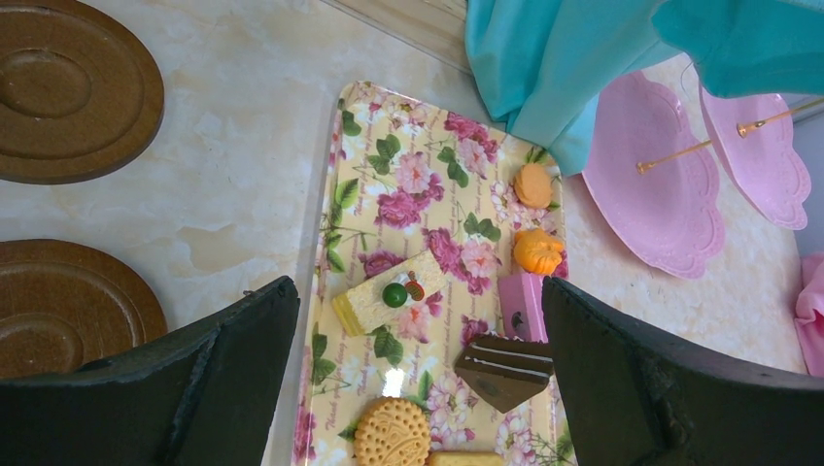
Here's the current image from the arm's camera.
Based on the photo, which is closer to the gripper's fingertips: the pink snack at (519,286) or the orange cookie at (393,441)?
The orange cookie
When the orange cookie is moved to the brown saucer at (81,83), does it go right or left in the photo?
Left
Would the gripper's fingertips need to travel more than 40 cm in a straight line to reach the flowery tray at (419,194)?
No
